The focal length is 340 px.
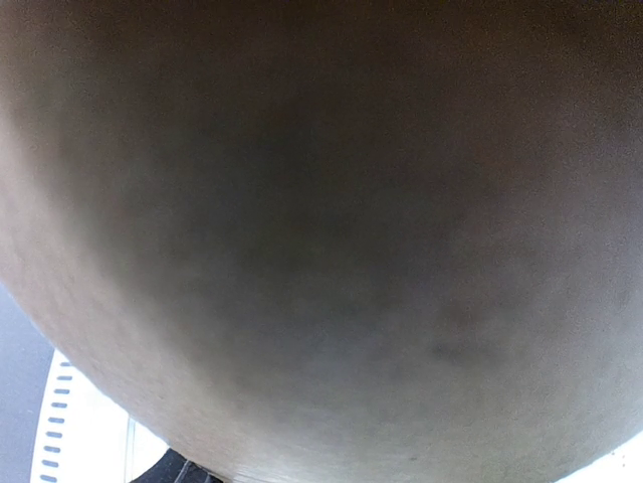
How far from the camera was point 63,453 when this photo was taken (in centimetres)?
15.0

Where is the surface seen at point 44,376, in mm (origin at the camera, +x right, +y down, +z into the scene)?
(-214, 105, 188)

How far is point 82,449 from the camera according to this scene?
0.506 feet

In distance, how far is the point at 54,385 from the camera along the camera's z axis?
183 mm

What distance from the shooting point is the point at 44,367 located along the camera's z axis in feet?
0.634

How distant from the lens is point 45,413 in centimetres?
16.7

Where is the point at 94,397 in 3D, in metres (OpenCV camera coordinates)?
(-0.155, 0.108, 0.180)

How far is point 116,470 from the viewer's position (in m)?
0.149

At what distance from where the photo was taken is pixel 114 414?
0.572 feet

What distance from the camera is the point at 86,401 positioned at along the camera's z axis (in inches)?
6.99

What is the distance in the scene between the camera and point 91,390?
0.601 ft
